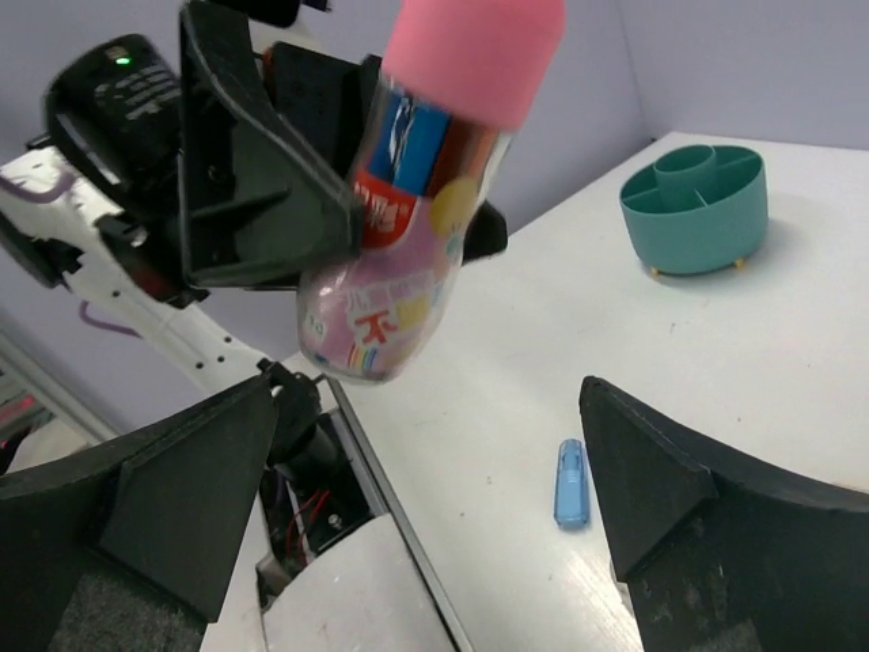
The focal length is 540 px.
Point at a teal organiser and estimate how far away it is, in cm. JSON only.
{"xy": [695, 209], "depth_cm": 56.7}
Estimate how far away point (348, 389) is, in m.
0.717
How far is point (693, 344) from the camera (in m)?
0.524
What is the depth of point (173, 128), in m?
0.253
